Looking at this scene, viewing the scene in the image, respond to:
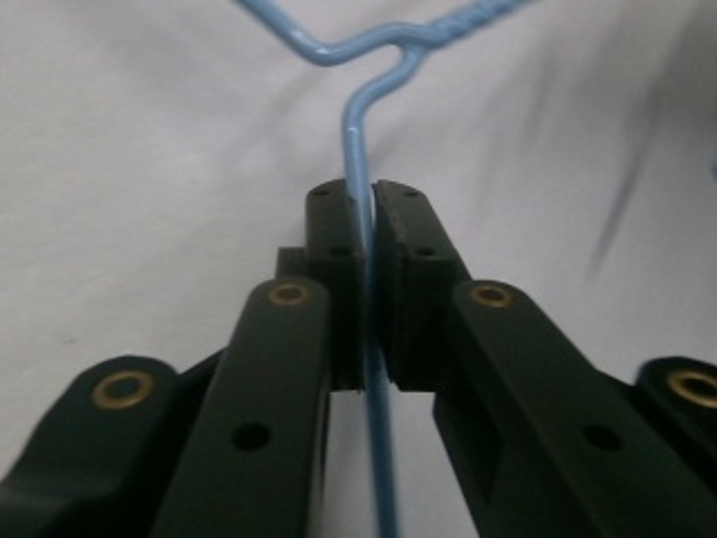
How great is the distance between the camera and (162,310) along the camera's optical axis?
0.096 m

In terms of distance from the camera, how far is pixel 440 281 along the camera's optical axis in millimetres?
76

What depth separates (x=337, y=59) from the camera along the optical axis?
4.87 inches

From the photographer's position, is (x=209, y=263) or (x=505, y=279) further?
(x=505, y=279)

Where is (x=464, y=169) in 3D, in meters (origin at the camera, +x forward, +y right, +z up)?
(0.132, 0.028, 0.027)

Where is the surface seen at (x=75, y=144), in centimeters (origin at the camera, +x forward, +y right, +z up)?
(9.8, -5.9, 2.6)

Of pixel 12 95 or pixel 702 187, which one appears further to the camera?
pixel 702 187

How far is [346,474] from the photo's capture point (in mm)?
95

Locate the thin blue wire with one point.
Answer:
[359,158]

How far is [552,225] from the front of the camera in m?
0.139

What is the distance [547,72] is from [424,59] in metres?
0.044

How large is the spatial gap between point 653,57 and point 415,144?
10.7 cm

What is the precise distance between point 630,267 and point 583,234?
1.8 cm

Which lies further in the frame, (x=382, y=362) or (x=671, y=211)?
(x=671, y=211)

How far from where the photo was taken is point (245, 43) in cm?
11.7

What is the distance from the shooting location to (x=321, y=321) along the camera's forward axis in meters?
0.065

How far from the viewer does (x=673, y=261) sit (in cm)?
15.3

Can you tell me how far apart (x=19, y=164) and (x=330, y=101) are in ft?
0.231
